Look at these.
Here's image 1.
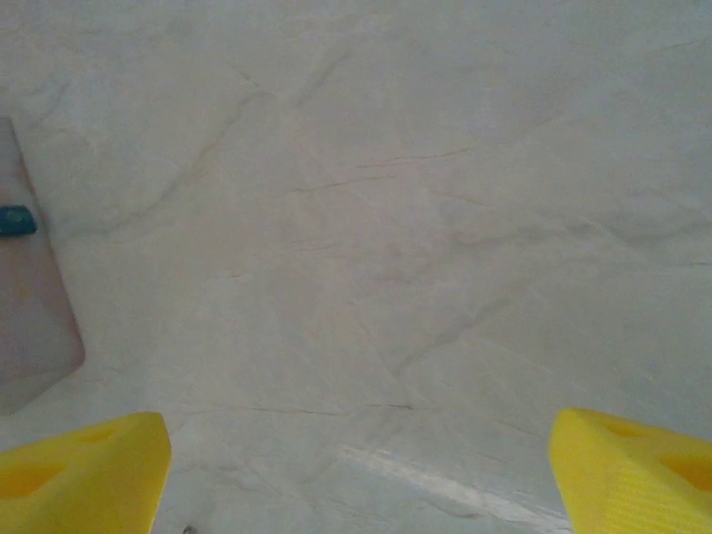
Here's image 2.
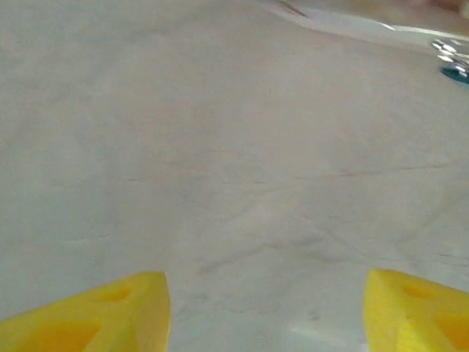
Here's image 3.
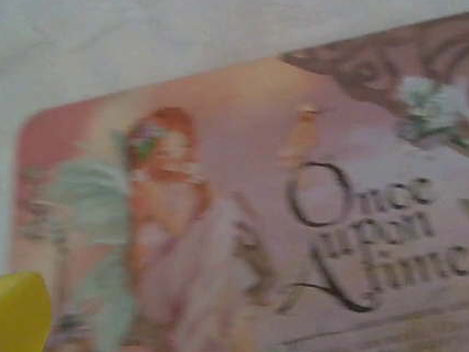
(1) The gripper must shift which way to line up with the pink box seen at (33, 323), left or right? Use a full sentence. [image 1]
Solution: The side of the gripper that the pink box seen at (33, 323) is on is the left.
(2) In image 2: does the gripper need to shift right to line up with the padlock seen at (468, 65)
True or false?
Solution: true
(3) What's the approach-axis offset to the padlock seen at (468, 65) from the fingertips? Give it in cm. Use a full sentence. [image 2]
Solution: The fingertips would come level with the padlock seen at (468, 65) after a forward move of 11 cm.
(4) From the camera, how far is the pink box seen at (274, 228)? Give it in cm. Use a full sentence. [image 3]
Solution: In camera coordinates, the pink box seen at (274, 228) has a depth of 17 cm.
